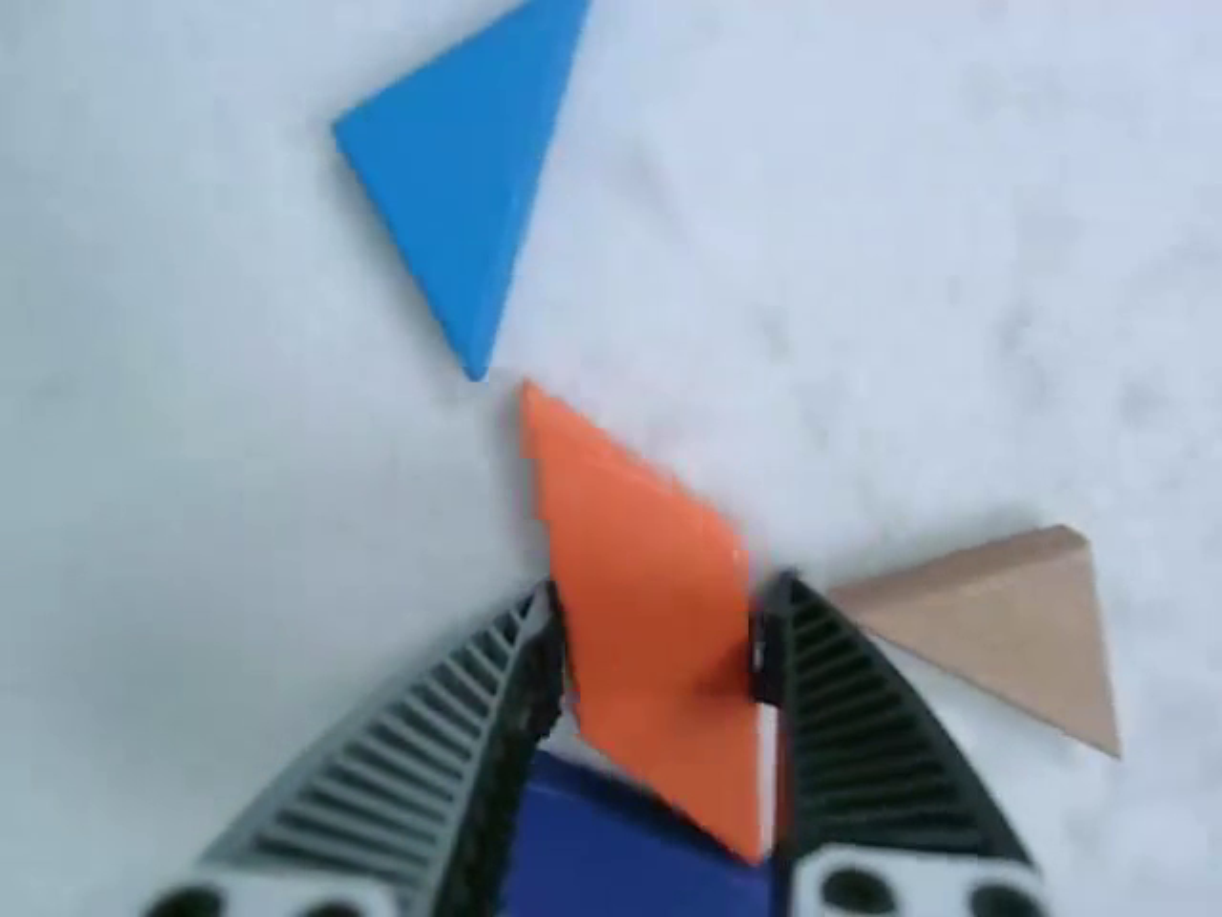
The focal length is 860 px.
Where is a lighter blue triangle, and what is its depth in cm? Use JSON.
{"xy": [468, 163], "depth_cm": 9.3}
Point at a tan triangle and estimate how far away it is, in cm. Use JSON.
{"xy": [1001, 619], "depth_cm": 11.0}
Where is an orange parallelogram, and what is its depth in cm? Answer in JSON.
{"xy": [640, 554], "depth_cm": 10.7}
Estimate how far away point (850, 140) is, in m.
0.101
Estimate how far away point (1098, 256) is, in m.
0.105
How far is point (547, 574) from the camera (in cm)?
11.4
